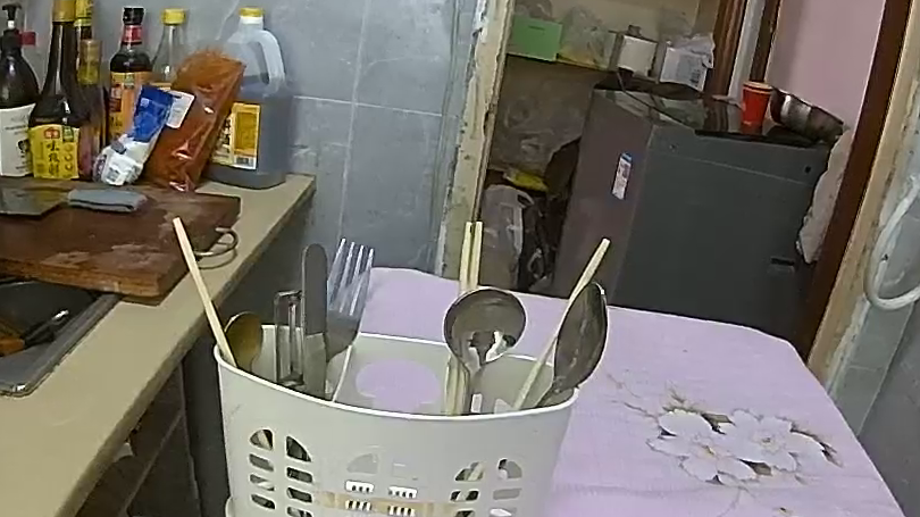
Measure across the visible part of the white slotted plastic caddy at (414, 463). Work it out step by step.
True size ≈ 17.6 cm
Edge pixels: (225, 439), (551, 481)
Size in the image = sqrt((551 - 225)^2 + (481 - 439)^2) = 329 px
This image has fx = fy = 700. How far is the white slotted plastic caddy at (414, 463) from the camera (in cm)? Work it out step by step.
Distance from the camera = focal length * true size / size in the image = 700 * 17.6 / 329 = 37.4 cm
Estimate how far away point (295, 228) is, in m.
1.075
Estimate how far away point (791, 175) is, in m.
1.411
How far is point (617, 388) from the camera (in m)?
0.631
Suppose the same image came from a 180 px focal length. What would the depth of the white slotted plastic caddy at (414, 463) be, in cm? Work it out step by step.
Distance from the camera = focal length * true size / size in the image = 180 * 17.6 / 329 = 9.6 cm
